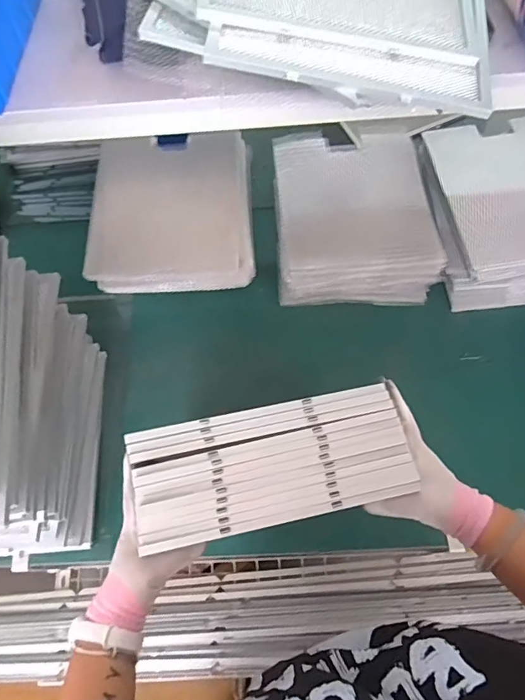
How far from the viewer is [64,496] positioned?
0.71 meters

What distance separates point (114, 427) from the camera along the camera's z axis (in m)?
0.88

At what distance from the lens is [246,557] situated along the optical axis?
92.3 cm

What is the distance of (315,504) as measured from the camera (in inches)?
18.14

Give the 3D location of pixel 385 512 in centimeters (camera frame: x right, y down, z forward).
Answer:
(12.3, 16.2, 47.6)

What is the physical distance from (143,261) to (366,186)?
1.469 feet

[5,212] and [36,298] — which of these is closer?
[36,298]

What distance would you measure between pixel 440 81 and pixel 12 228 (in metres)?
1.06

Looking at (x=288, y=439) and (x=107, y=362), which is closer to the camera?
(x=288, y=439)

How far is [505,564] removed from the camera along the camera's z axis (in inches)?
17.91

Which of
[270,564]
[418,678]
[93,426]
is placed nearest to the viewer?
[418,678]

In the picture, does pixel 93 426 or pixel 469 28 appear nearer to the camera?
pixel 469 28

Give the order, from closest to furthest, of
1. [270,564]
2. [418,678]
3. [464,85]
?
1. [418,678]
2. [464,85]
3. [270,564]

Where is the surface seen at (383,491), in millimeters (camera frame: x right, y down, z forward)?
(117, 137, 463)

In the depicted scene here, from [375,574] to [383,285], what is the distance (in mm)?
542

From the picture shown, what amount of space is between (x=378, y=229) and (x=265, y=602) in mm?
726

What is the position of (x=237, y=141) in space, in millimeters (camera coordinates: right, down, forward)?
(-50, -417, 978)

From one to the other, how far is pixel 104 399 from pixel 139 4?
0.60 m

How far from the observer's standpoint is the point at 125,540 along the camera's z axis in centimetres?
48.1

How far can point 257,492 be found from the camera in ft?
1.55

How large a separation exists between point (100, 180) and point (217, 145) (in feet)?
0.78

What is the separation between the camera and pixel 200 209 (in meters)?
0.90

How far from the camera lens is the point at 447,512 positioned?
47.0 cm
